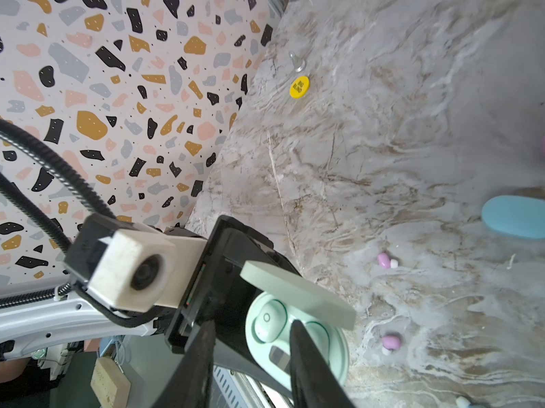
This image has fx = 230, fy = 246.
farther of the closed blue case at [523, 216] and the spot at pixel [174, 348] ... closed blue case at [523, 216]
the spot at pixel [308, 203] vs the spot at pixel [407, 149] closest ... spot at pixel [407, 149]
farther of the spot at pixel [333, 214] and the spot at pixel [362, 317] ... spot at pixel [333, 214]
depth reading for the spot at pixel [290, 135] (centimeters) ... 52.8
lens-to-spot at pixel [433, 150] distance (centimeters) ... 35.7
